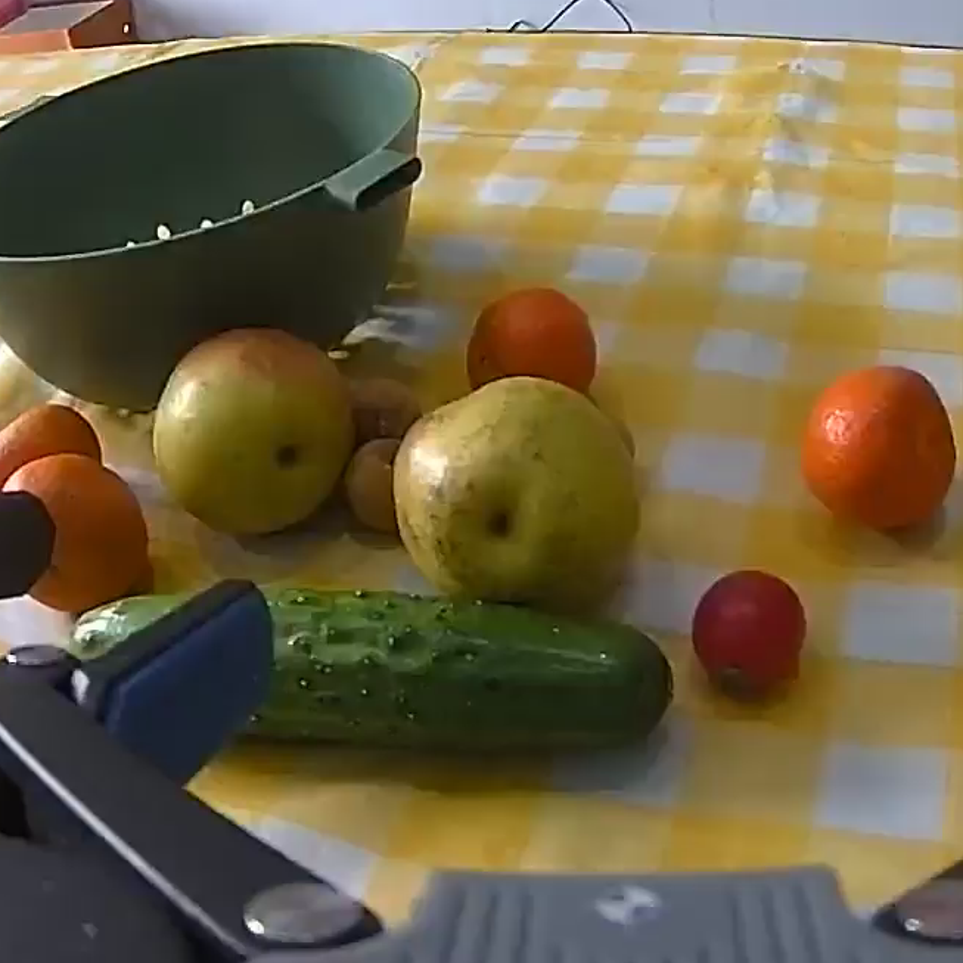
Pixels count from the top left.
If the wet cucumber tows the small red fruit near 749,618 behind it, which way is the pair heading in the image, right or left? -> Left
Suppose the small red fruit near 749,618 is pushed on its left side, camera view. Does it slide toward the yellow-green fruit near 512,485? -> No
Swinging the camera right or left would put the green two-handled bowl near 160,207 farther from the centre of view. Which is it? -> Right
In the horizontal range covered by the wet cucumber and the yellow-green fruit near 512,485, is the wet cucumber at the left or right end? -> Left
